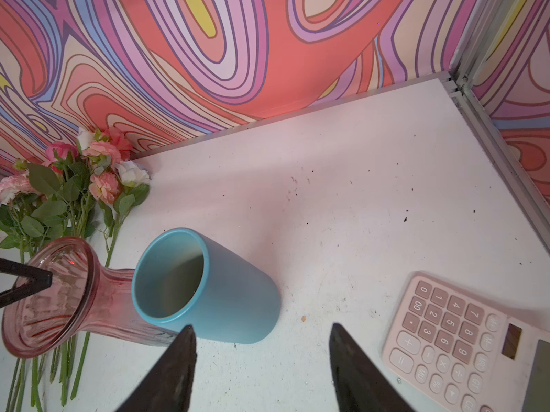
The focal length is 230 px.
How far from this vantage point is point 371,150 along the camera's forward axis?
0.440 metres

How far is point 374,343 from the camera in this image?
0.314 m

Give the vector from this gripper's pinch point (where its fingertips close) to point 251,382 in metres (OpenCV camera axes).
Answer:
(-0.028, 0.181, 0.228)

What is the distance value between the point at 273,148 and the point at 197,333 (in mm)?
379

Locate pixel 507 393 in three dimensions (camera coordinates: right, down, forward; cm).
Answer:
(23.3, 17.7, 25.0)

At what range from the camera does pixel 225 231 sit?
43.6cm

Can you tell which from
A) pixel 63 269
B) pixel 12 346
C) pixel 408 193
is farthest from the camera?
pixel 408 193

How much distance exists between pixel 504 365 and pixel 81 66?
30.49 inches

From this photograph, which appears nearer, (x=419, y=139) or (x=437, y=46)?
(x=419, y=139)

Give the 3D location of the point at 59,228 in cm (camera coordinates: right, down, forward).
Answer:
(-52.9, 5.1, 53.0)

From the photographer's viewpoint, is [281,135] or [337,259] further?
[281,135]

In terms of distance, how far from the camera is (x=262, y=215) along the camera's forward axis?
43.3 centimetres

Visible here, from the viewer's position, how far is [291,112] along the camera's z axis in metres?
0.553

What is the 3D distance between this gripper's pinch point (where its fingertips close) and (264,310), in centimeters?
20.4

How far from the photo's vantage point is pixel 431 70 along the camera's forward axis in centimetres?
50.5

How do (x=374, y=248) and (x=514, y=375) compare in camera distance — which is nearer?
(x=514, y=375)

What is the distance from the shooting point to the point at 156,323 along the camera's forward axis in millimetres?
162

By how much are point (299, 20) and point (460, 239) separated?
1.371 ft

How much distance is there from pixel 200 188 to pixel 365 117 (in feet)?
1.209

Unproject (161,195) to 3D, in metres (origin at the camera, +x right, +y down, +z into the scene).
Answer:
(-0.264, -0.023, 0.516)

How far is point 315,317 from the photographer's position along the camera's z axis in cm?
34.1

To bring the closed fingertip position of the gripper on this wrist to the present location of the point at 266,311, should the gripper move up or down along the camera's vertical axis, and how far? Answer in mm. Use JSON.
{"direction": "down", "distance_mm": 76}

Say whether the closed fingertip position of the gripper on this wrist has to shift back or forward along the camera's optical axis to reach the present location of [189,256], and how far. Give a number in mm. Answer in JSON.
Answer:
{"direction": "forward", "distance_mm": 127}

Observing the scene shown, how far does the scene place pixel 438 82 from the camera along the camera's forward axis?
1.543 feet

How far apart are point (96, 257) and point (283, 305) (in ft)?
0.832

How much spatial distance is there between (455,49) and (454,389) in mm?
540

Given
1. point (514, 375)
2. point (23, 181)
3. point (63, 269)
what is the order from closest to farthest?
point (63, 269), point (514, 375), point (23, 181)
